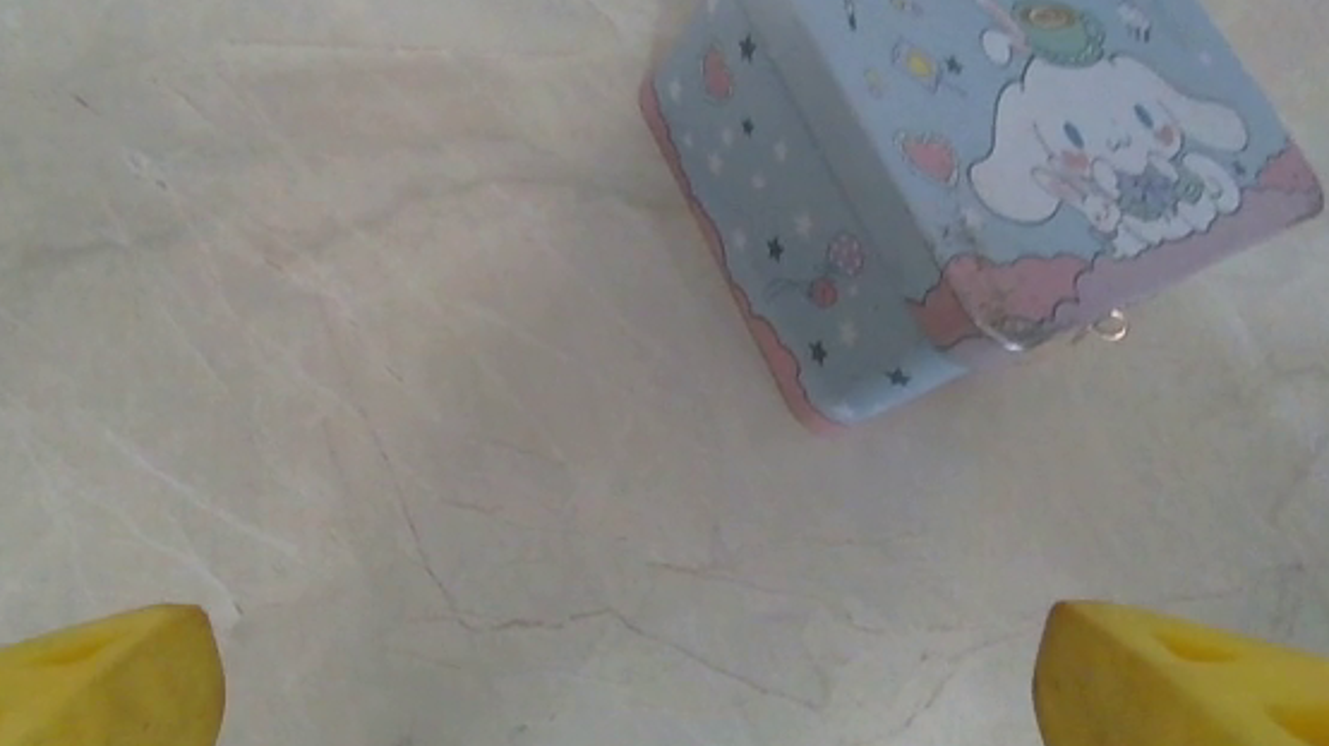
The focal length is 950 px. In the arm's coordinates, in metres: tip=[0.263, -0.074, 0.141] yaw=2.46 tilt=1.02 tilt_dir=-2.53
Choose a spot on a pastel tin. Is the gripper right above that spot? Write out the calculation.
Pastel tin: pixel (994, 154)
Where the gripper would land: (376, 742)
Offset right in the image ≈ 0.120 m
Offset up in the image ≈ 0.130 m
Image right, in the arm's axes = (cos(yaw), sin(yaw)) = (cos(2.46), sin(2.46)) = (-0.777, 0.630)
Image up, in the arm's axes = (-sin(yaw), cos(yaw)) = (-0.630, -0.777)
Move = offset right * image right + offset up * image up = 0.120 * (-0.777, 0.630) + 0.130 * (-0.630, -0.777) = (-0.175, -0.025) m
New position = tip + move = (0.263, -0.074) + (-0.175, -0.025) = (0.088, -0.099) m
Length of the move = sqrt((-0.175)^2 + (-0.025)^2) = 0.177 m
Lined up (within 0.02 m)? 0.177 >= 0.02, so no
